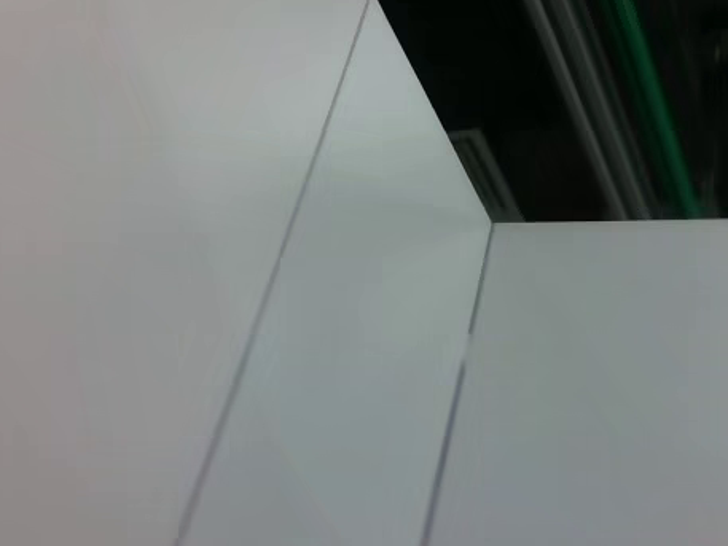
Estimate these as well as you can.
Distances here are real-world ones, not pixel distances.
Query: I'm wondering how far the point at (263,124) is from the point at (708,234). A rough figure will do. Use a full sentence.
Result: The point at (708,234) and the point at (263,124) sit about 632 mm from each other.
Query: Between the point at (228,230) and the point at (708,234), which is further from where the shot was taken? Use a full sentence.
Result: Checking the point at (708,234) against the point at (228,230), the farther from the camera turns out to be the point at (708,234).
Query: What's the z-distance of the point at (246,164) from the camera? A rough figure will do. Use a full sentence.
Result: Seen from the camera, the point at (246,164) lies at a depth of 749 mm.
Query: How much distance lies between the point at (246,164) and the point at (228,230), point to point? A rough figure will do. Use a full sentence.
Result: The real-world distance between the point at (246,164) and the point at (228,230) is approximately 60 mm.
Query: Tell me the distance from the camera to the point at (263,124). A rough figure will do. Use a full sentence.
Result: The point at (263,124) appears at a camera distance of 778 mm.
